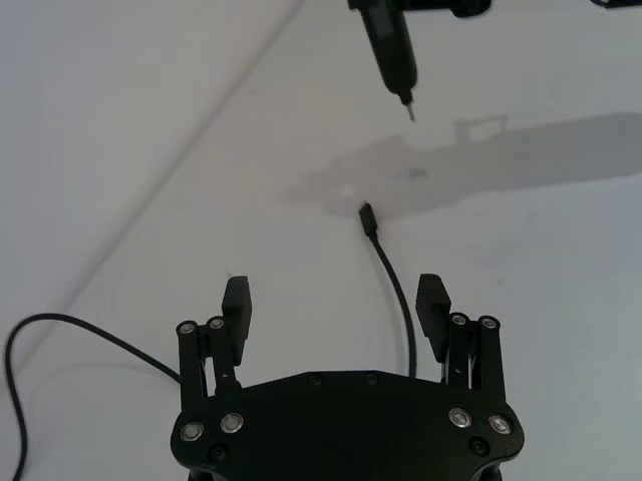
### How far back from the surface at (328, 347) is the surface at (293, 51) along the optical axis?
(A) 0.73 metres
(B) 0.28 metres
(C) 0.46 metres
B

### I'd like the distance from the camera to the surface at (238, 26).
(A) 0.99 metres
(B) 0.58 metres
B

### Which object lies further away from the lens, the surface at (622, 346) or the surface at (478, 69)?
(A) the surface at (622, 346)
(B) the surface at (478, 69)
B

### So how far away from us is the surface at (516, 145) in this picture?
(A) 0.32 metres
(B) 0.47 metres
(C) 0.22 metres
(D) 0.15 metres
A

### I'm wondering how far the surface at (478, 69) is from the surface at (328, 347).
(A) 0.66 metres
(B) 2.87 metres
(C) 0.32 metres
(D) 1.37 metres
C

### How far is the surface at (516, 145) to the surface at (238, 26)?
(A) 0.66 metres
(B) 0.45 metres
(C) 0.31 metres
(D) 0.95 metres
B

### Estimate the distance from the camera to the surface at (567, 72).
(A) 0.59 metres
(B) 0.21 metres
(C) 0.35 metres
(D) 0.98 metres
C

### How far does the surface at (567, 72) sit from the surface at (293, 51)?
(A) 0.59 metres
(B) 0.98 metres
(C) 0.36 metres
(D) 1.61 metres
C

